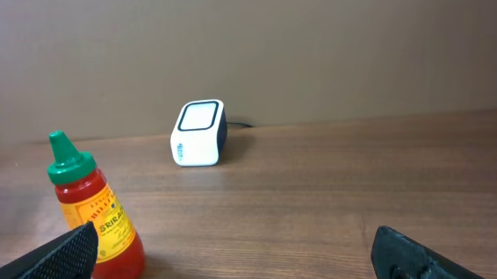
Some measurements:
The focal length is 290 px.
Camera distance of the bottle in cm?

26.3 centimeters.

How far must the arm move sideways so the gripper is aligned with the bottle in cm?

Roughly 13.9 centimeters to the left for the bottle.

